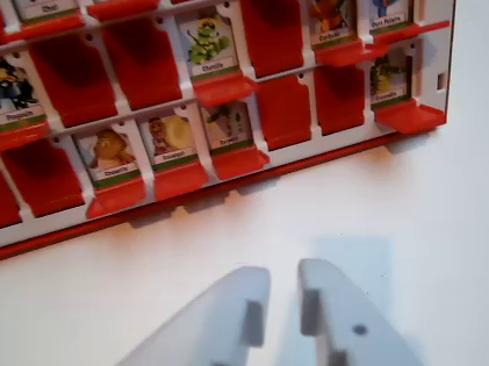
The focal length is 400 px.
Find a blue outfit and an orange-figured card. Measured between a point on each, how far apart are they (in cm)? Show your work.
Blue outfit: at (383, 4), depth ≈ 20.4 cm
Orange-figured card: at (331, 11), depth ≈ 20.0 cm
Difference across the image ≈ 2.8 cm
Depth difference = 20.4 - 20.0 = 0.4 cm
Straight-line distance = sqrt(difference across the image^2 + depth difference^2) = sqrt(2.8^2 + 0.4^2) = 2.8 cm
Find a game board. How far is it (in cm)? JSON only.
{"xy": [157, 94], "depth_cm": 19.2}
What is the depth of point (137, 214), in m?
0.227
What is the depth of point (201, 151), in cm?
21.7
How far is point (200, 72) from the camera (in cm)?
19.7
